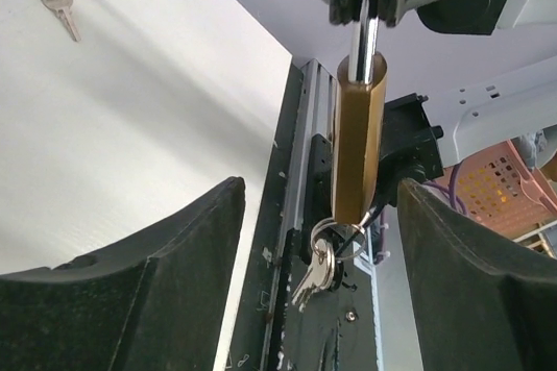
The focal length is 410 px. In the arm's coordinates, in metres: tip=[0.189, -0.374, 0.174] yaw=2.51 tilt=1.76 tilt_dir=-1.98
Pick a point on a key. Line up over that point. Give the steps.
Key: pixel (318, 278)
Going straight down, the gripper lands at: (86, 344)
Offset right in the image ≈ 0.161 m
Offset up in the image ≈ 0.124 m
Image right, in the arm's axes = (cos(yaw), sin(yaw)) = (cos(2.51), sin(2.51)) = (-0.807, 0.590)
Image up, in the arm's axes = (-sin(yaw), cos(yaw)) = (-0.590, -0.807)
Move = offset right × image right + offset up × image up = 0.161 × (-0.807, 0.590) + 0.124 × (-0.590, -0.807) = (-0.203, -0.005) m
New position = tip + move = (0.189, -0.374) + (-0.203, -0.005) = (-0.014, -0.379) m
Distance to move = √((-0.203)² + (-0.005)²) = 0.203 m
Lined up already (within 0.02 m)? 0.203 ≥ 0.02, so no
